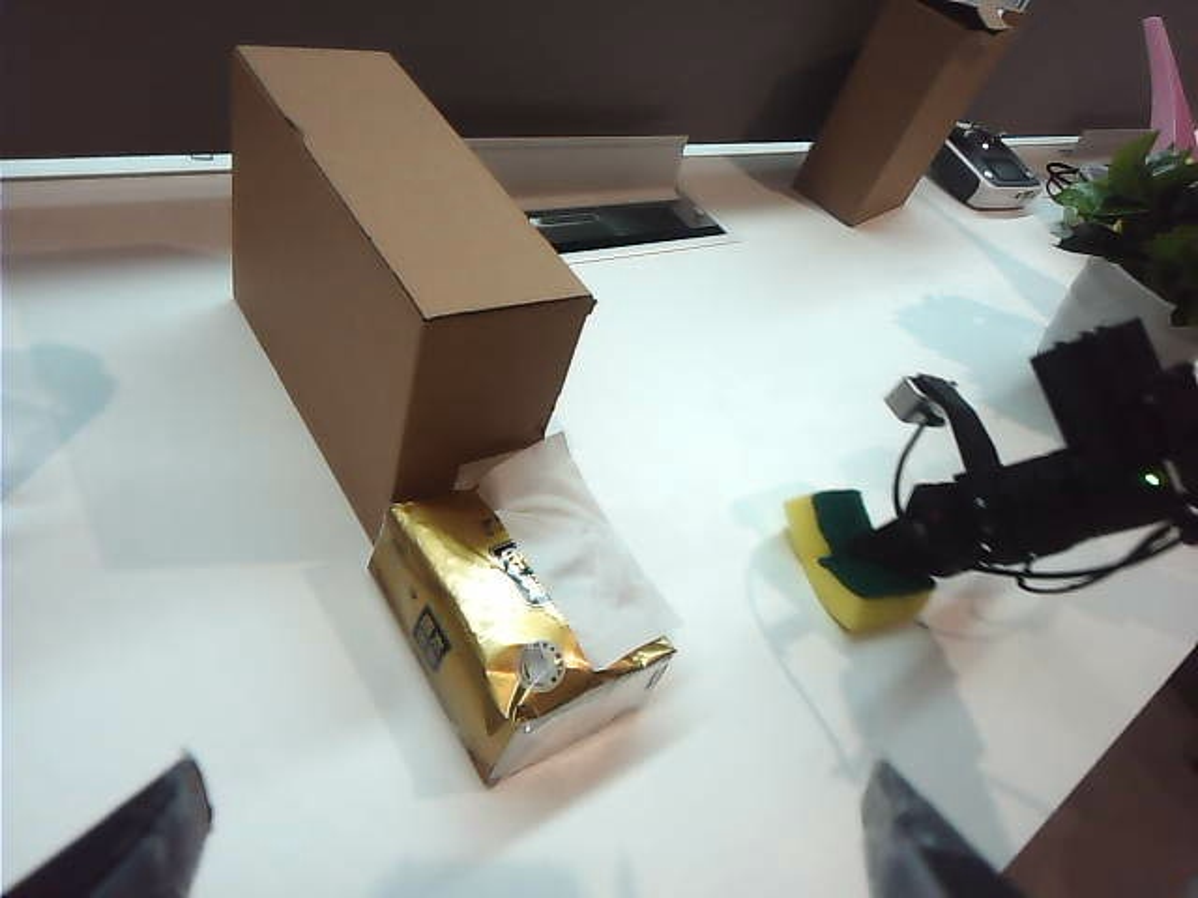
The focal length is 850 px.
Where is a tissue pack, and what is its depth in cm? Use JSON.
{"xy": [521, 693], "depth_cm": 38.1}
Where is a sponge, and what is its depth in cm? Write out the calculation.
Pixel: (863, 593)
Opposite edges: (797, 498), (900, 622)
Apparent span = sqrt((900 - 797)**2 + (622 - 498)**2) = 161 px
Actual span ~ 10.5 cm
Depth = focal length * actual span / apparent span = 850 * 10.5 / 161 = 55.4 cm
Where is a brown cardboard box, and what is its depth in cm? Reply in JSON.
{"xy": [409, 307], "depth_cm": 36.6}
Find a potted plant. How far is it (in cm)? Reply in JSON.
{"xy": [1133, 216], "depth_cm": 79.7}
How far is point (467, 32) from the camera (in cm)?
69.6
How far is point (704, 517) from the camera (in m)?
0.586
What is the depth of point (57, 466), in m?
0.446
